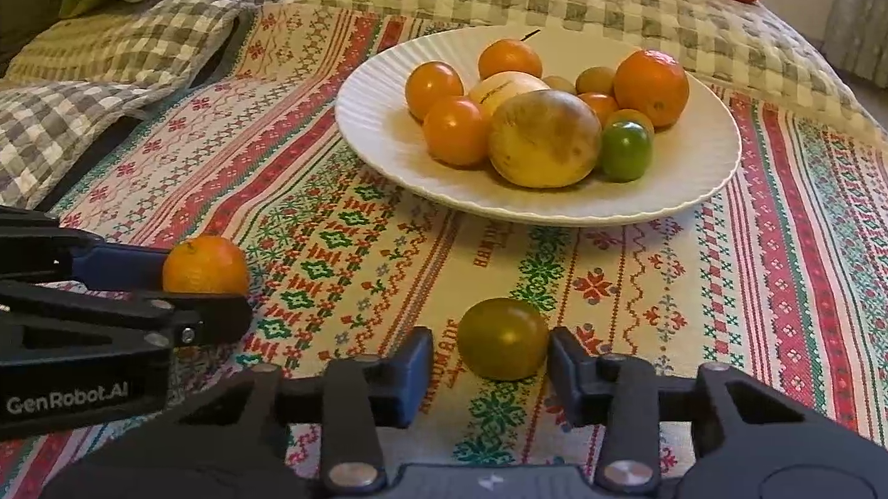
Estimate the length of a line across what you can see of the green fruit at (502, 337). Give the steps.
Real span ≈ 2.9 cm
Opposite edges: (502, 297), (502, 381)
Span in the image = 381 - 297 = 84 px
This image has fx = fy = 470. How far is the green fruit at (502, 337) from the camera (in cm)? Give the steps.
Depth = focal length · real span / span in the image = 470 · 2.9 / 84 = 16.2 cm
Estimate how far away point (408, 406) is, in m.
0.094
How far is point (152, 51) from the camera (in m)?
0.309
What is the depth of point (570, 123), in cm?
18.2
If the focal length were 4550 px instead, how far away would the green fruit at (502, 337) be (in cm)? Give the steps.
Depth = focal length · real span / span in the image = 4550 · 2.9 / 84 = 157.1 cm
